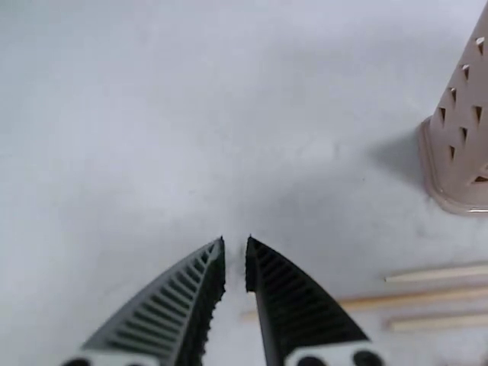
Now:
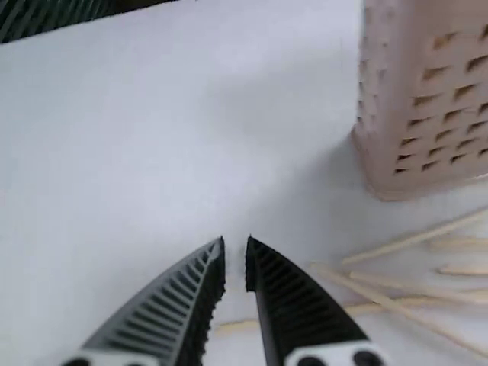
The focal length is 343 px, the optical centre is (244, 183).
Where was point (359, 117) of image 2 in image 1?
[443, 109]
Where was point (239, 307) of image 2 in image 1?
hidden
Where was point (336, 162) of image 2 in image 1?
[397, 154]
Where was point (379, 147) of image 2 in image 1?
[472, 146]
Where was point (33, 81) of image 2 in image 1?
out of view
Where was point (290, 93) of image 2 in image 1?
[357, 65]
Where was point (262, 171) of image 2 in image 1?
[308, 144]
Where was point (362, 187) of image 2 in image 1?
[423, 190]
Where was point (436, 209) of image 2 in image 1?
out of view
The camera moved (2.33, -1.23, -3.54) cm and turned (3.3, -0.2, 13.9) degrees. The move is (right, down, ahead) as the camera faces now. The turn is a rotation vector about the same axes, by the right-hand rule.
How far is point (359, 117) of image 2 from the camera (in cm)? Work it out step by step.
In image 1: (443, 109)
Lens distortion: small
Without the rotation = (443, 109) rotated by (-3.3, 0.2, -13.9) degrees = (421, 84)
Parallax in x = 421 - 359 = 62 px
Pixels from centre = 421 - 244 = 177 px
Depth = (focal length * move right - pixels from centre * move ahead) / parallax = (343 * 2.33 - 177 * (-3.54)) / 62 = (799.19 - (-626.58)) / 62 = 1425.77 / 62 = 23.0 cm
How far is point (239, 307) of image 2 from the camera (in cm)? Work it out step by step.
In image 1: hidden, so can't triangulate
Depth ~ 22.0 cm
